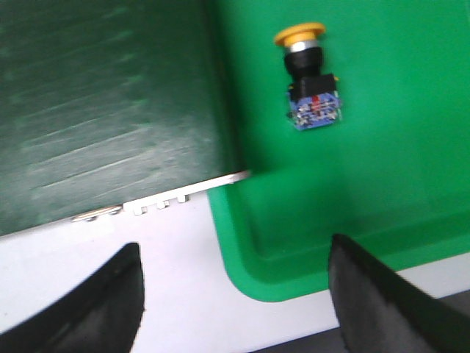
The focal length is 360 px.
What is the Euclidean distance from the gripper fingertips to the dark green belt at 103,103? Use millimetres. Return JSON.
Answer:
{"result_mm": 154}
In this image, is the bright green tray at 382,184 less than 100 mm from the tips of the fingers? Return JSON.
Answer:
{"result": false}
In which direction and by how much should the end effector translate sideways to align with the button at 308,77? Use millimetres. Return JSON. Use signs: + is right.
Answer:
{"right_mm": 56}
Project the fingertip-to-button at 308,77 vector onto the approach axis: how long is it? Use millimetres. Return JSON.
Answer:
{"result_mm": 183}
